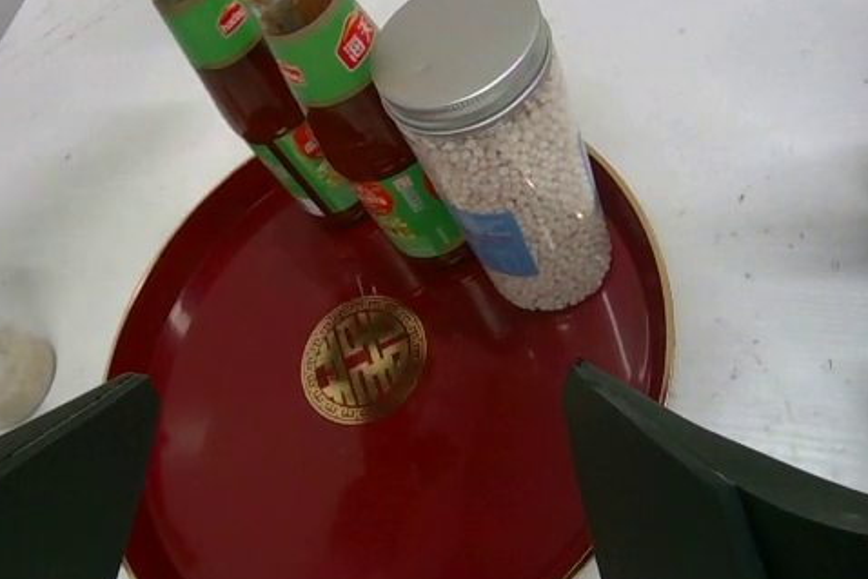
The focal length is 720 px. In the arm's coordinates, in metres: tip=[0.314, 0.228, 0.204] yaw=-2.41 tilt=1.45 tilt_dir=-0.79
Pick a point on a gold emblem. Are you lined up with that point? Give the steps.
Gold emblem: at (365, 358)
Going straight down, the gripper lands at: (554, 554)
Offset right in the picture ≈ -0.082 m
Offset up in the picture ≈ 0.105 m
Picture right, in the arm's axes = (cos(yaw), sin(yaw)) = (cos(-2.41), sin(-2.41)) = (-0.744, -0.668)
Picture up, in the arm's axes = (-sin(yaw), cos(yaw)) = (0.668, -0.744)
Move = offset right · picture right + offset up · picture up = -0.082 · (-0.744, -0.668) + 0.105 · (0.668, -0.744) = (0.131, -0.023) m
Goal = tip + move = (0.314, 0.228) + (0.131, -0.023) = (0.445, 0.205) m
Distance to move = √(0.131² + (-0.023)²) = 0.133 m
Lined up (within 0.02 m)? 0.133 ≥ 0.02, so no
